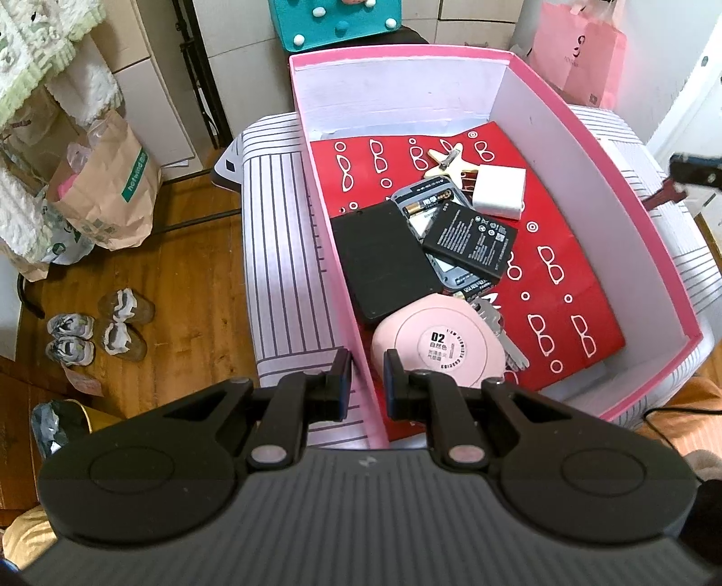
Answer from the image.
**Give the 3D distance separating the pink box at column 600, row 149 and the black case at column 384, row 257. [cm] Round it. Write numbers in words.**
eighteen centimetres

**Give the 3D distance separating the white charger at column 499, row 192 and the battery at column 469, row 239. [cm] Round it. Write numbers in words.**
five centimetres

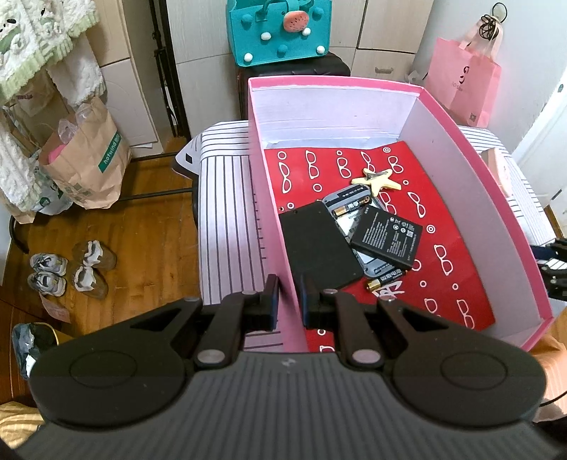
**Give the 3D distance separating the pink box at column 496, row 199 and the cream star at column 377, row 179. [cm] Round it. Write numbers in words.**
thirteen centimetres

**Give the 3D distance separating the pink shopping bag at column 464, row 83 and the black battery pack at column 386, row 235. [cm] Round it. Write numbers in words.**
eighty-nine centimetres

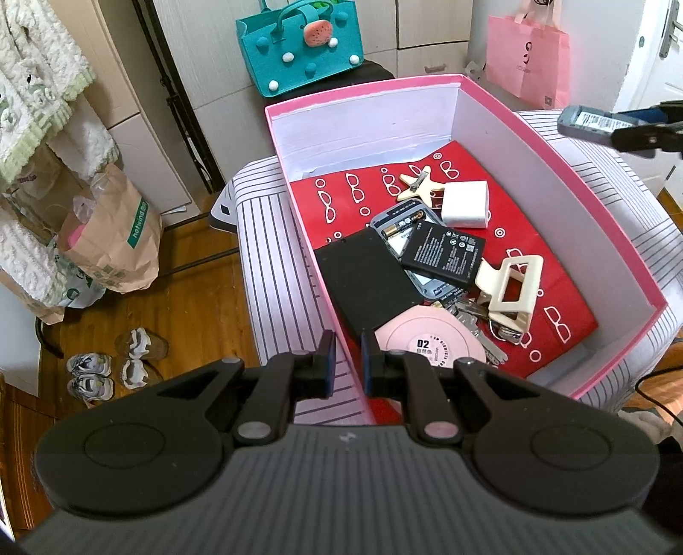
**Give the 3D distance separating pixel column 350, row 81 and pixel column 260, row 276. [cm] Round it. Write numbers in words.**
sixty-nine centimetres

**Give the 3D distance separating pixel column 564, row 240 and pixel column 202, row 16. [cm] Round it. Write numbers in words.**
ninety-one centimetres

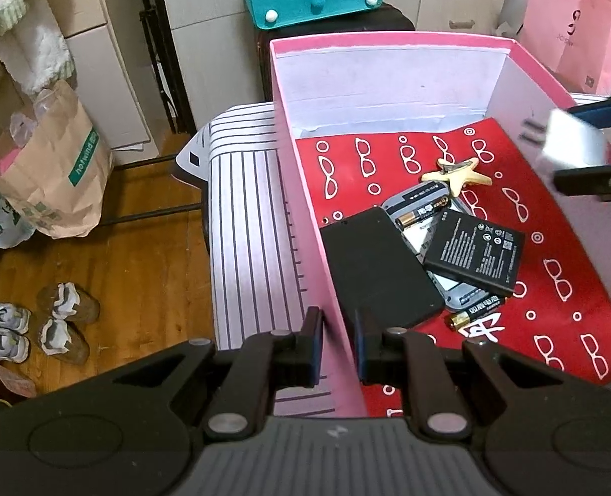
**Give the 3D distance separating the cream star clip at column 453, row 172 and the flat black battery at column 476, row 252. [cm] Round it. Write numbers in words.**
eight centimetres

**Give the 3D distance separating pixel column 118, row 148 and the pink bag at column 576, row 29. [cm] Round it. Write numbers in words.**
one hundred forty-three centimetres

